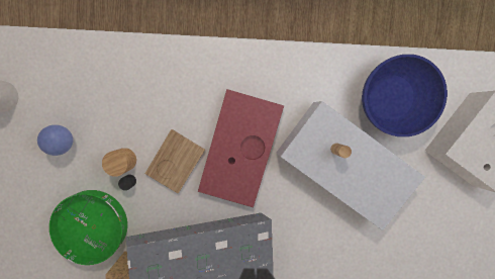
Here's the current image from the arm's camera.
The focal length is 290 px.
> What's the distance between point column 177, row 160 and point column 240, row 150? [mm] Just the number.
92
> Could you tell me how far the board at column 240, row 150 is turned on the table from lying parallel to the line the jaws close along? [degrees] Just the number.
74
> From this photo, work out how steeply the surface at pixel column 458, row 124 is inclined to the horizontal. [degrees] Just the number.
90
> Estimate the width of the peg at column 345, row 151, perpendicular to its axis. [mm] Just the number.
15
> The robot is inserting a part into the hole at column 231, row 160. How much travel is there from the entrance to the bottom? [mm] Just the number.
13
